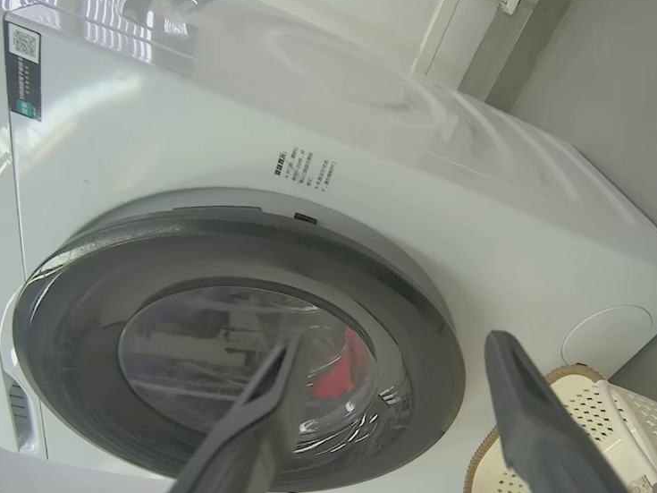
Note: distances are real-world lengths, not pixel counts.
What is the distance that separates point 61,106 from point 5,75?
42mm

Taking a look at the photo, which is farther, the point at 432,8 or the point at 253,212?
the point at 432,8

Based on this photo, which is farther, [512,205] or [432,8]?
[432,8]

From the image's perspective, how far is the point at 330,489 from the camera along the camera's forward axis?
68.6 centimetres

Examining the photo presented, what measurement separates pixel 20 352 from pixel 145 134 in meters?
0.275

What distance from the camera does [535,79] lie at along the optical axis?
1082 mm

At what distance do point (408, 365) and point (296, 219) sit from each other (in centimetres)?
20.9

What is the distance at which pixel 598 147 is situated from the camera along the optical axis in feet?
2.506

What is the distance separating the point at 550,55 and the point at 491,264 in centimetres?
85.2

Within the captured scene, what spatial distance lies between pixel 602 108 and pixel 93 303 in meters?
0.869

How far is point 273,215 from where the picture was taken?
38.9 cm

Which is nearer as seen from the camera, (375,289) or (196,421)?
(375,289)

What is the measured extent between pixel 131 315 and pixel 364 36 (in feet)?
3.483

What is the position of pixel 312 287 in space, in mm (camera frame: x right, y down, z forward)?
(-16, 40, 422)

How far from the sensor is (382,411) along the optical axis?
551mm

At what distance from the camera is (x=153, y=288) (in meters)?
0.445

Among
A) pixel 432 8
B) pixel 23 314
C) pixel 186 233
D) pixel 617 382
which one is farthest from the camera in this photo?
pixel 432 8

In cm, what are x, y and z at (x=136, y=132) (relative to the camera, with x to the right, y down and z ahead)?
(-15.4, -9.0, 38.8)

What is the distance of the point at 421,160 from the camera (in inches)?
16.20

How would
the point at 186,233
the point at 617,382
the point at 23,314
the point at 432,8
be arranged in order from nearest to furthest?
the point at 186,233 < the point at 23,314 < the point at 617,382 < the point at 432,8

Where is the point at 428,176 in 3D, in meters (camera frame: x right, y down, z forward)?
(0.089, -0.062, 0.394)

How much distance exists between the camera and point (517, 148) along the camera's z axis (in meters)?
0.605

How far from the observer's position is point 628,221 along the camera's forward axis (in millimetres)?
516
